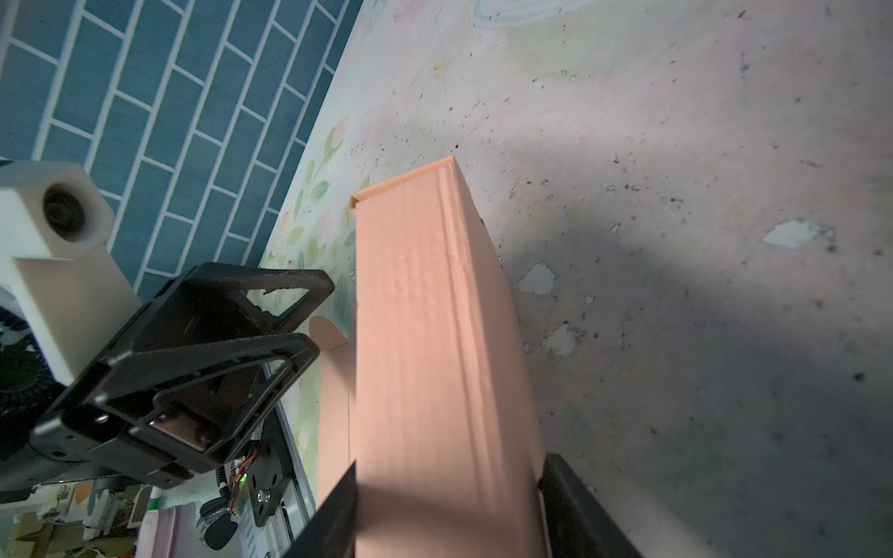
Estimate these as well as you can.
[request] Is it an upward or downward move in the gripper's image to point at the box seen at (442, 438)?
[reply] Up.
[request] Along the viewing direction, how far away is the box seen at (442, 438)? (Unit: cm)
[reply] 7.7 cm.
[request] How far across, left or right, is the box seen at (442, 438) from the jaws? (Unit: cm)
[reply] 0.2 cm to the left.
